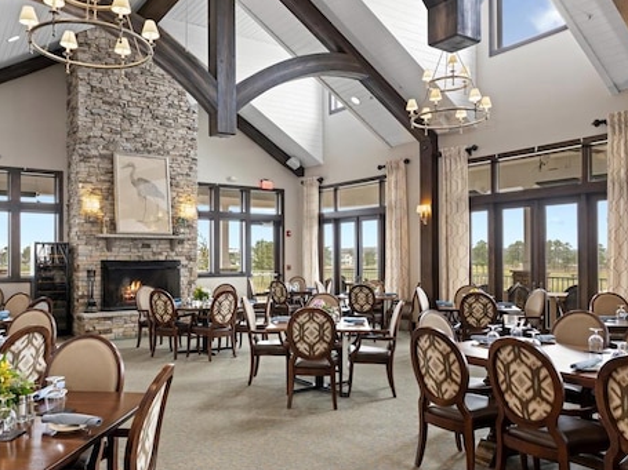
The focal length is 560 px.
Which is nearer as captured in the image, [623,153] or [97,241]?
[623,153]

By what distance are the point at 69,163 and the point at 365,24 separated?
238 inches

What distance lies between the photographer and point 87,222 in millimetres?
10085

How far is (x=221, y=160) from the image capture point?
13.2 metres

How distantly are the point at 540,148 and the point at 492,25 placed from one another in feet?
7.60

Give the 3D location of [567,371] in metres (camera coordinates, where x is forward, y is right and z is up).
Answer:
(3.51, 1.55, -0.84)

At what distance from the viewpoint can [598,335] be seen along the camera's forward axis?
4.10 m

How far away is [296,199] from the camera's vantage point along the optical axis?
47.0 ft

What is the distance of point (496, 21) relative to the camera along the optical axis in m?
9.76

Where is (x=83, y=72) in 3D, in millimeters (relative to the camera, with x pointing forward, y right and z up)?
(10102, -4199, 2962)

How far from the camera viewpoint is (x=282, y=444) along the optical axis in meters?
4.40

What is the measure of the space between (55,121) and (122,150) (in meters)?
1.58

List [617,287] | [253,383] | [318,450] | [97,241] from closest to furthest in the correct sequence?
[318,450]
[253,383]
[617,287]
[97,241]

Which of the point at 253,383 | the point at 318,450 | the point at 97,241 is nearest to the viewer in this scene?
the point at 318,450

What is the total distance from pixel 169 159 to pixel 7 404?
9.18 m

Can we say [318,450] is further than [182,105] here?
No

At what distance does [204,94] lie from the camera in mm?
8106

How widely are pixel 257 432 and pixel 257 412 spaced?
579 millimetres

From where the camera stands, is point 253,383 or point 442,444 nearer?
point 442,444

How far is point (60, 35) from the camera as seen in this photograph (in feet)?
31.0

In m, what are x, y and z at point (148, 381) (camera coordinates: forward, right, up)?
(6.60, -1.99, -1.76)

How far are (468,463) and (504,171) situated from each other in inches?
282

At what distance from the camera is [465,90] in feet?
31.2
